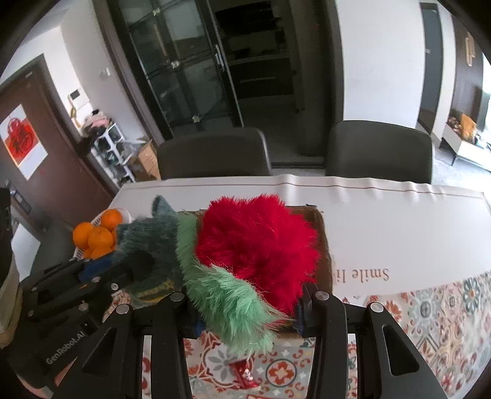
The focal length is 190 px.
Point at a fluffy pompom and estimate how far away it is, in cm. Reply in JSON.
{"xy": [266, 245], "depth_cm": 7.4}
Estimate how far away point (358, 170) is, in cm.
44.8
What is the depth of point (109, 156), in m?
1.413
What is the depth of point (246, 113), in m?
2.496
